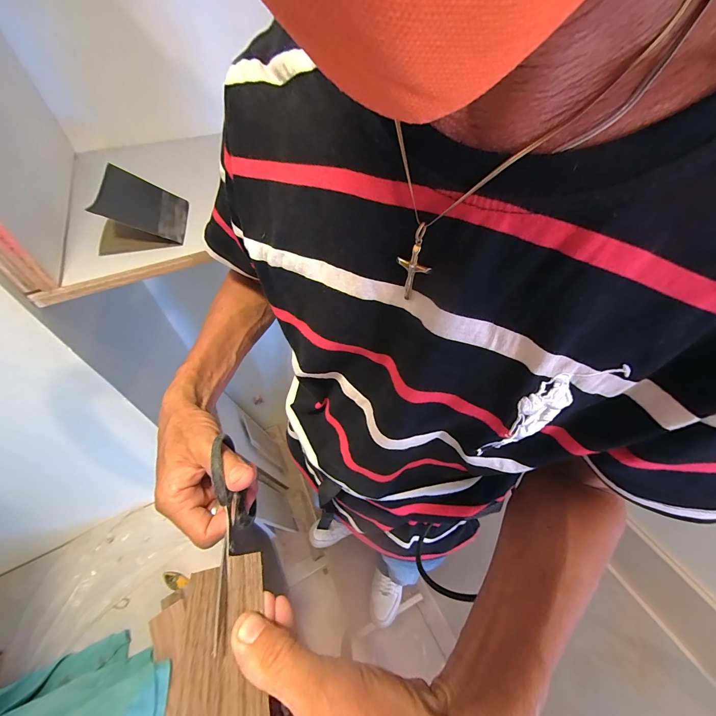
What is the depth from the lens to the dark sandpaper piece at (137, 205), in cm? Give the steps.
Edge pixels: (99, 187), (186, 225)
Real span parallel to the image plane ~ 14.9 cm
Apparent span = sqrt((186 - 99)**2 + (225 - 187)**2) = 95 px
Focal length ~ 310 px
Depth = focal length * real span / apparent span = 310 * 14.9 / 95 = 48.6 cm
